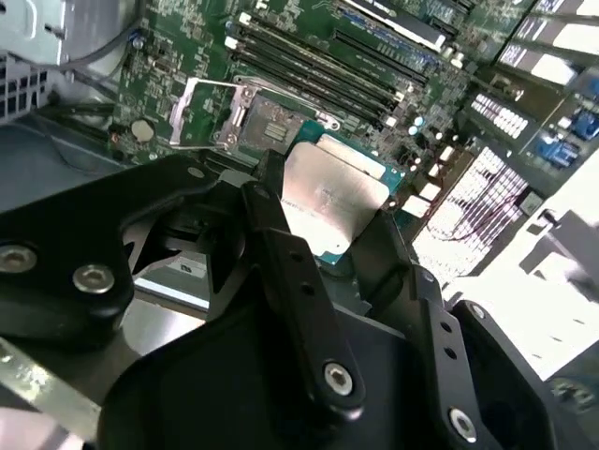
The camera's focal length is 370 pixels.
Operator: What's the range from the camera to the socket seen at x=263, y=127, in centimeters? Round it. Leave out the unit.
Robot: 34
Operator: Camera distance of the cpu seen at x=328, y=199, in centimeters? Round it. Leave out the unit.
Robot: 15
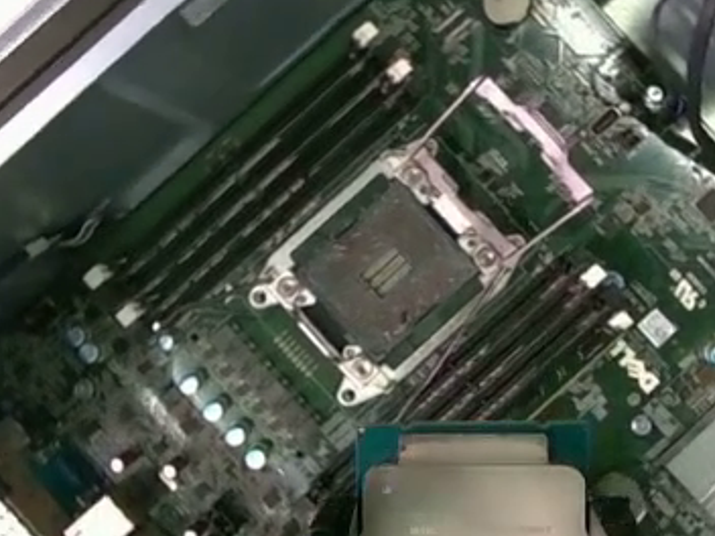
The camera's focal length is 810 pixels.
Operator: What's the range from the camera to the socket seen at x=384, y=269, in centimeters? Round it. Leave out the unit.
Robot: 34
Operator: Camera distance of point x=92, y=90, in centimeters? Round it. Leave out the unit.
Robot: 21
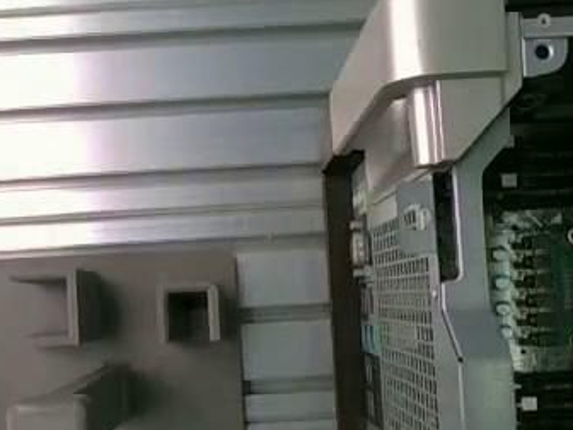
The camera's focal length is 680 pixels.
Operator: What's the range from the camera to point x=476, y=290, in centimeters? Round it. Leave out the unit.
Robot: 23
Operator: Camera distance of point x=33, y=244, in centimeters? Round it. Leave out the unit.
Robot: 37
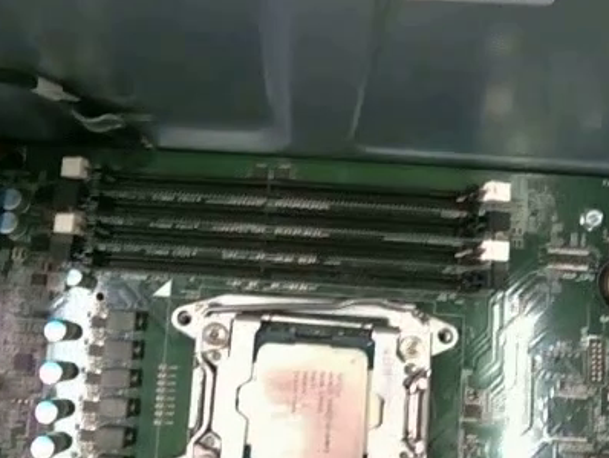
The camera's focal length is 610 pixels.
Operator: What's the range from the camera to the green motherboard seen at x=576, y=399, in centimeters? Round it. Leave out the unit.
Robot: 22
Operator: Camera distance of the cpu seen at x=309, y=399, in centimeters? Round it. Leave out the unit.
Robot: 21
